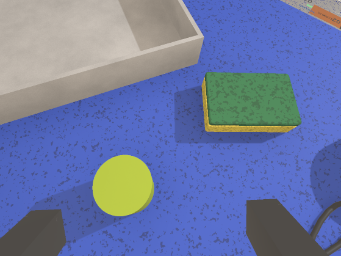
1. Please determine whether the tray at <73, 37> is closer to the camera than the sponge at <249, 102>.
no
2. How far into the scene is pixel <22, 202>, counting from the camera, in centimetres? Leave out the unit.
18.1
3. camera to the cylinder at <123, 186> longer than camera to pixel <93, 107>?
no
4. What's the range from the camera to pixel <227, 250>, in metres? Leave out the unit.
0.175
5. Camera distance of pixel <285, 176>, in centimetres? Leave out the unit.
19.9
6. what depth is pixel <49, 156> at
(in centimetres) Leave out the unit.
19.6
